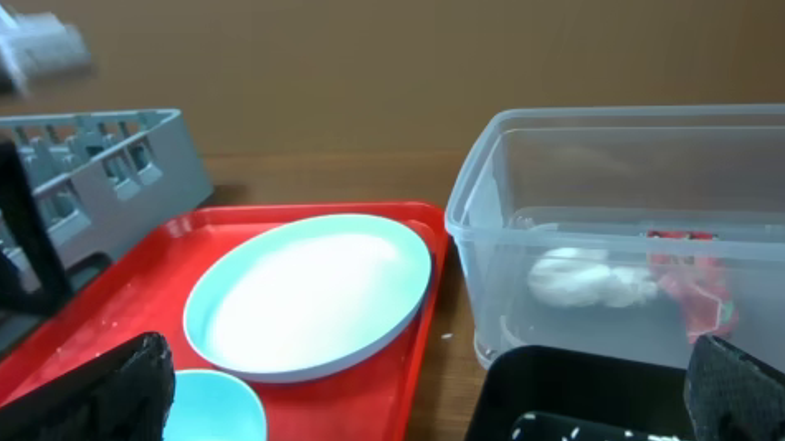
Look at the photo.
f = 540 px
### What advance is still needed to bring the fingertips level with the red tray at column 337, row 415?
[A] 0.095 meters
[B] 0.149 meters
B

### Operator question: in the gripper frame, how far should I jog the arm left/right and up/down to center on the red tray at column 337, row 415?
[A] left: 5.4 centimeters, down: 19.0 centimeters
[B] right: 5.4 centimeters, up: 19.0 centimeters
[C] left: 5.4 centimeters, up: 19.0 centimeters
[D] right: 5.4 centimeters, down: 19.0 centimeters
A

